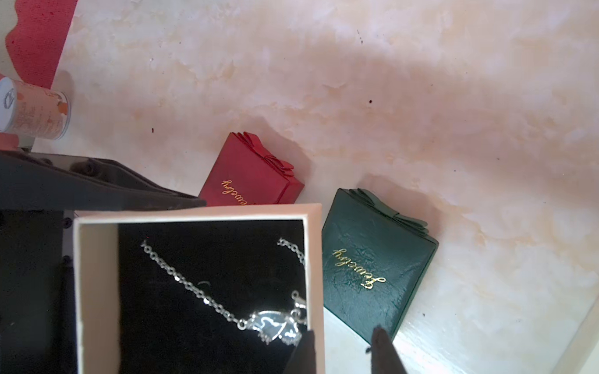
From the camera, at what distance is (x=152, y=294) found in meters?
0.133

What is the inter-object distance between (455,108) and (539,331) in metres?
0.161

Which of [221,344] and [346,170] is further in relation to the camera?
[346,170]

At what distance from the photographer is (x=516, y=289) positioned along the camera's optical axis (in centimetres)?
19.1

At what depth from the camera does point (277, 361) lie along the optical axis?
121 millimetres

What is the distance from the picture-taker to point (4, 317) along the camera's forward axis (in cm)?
12.4

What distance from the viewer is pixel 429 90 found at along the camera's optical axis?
0.231 metres

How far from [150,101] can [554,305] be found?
0.471 meters

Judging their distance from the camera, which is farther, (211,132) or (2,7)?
(2,7)

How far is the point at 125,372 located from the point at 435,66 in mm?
263

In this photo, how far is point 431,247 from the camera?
0.628ft

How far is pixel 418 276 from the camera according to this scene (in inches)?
7.67

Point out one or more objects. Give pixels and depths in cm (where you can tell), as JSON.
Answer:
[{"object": "white can", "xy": [28, 115], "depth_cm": 47.9}, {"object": "necklace", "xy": [208, 296]}]

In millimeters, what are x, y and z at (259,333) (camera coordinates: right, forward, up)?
(-15, 123, -55)

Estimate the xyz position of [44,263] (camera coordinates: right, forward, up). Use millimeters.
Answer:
(-101, 135, -29)

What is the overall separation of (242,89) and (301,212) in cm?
26.1

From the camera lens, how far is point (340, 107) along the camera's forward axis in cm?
27.2

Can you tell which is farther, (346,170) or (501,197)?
(346,170)
